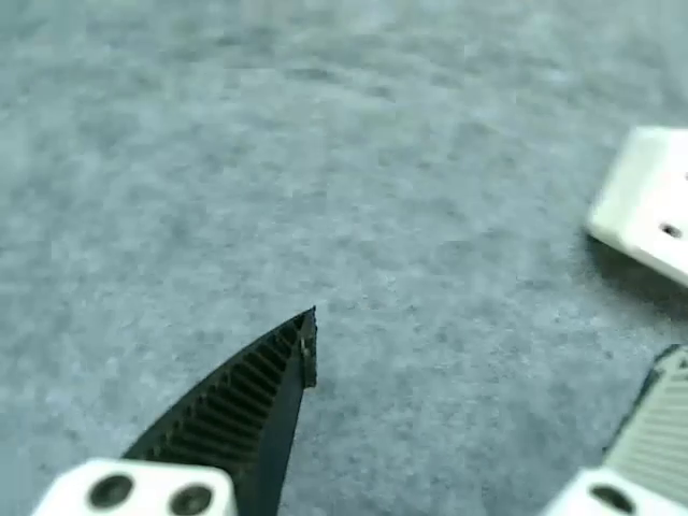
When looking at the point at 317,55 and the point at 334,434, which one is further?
the point at 334,434

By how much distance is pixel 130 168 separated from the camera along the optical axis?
130mm

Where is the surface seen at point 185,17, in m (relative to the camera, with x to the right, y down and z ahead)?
(-0.040, -0.060, 0.122)

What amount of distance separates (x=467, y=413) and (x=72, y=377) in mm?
116

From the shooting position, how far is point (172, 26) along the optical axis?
12.2 centimetres

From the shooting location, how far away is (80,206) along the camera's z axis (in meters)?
0.132

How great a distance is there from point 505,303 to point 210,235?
8.3 centimetres

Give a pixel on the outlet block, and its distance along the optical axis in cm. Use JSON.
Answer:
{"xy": [645, 210], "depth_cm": 11.2}

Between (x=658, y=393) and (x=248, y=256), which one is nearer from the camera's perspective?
(x=658, y=393)

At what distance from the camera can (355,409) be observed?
0.466 ft

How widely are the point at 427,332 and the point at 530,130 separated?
0.060 meters

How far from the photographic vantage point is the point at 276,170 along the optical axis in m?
0.128

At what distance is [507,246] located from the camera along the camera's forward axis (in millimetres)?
130

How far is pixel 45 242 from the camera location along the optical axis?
135mm

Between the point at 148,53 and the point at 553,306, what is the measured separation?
0.412 ft

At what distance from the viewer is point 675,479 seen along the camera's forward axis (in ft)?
0.242

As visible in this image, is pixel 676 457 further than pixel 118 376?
No

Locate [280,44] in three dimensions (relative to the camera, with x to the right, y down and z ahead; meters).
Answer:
(-0.016, -0.054, 0.122)
